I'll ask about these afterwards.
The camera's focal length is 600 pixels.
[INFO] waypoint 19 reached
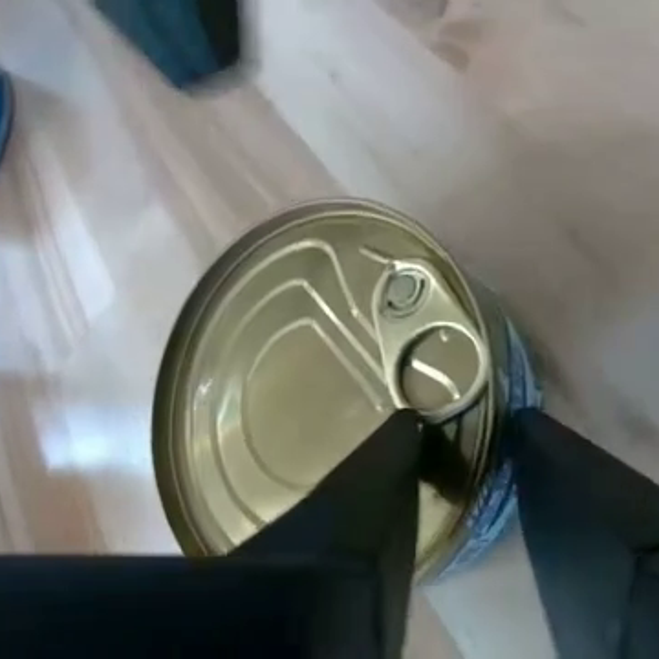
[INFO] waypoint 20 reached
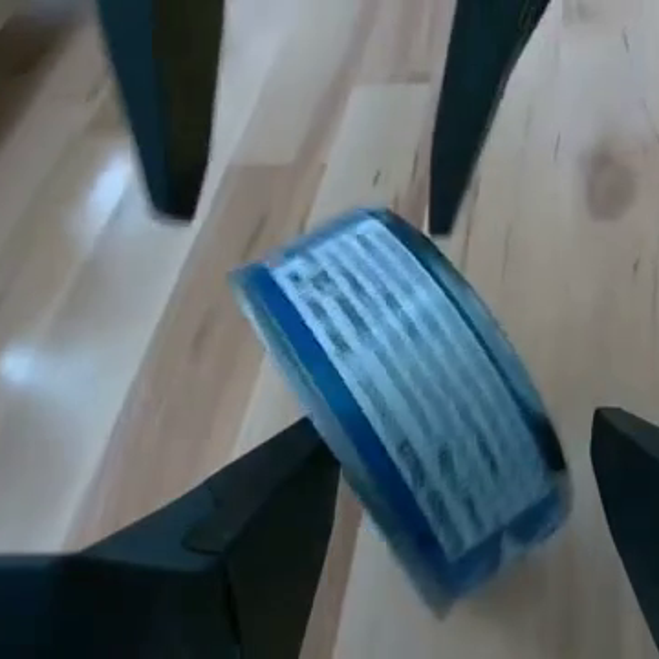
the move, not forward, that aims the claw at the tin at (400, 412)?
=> 0.5 inches left and 0.5 inches up, then it's aligned.
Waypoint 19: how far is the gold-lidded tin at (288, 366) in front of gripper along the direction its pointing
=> Roughly 0.7 inches.
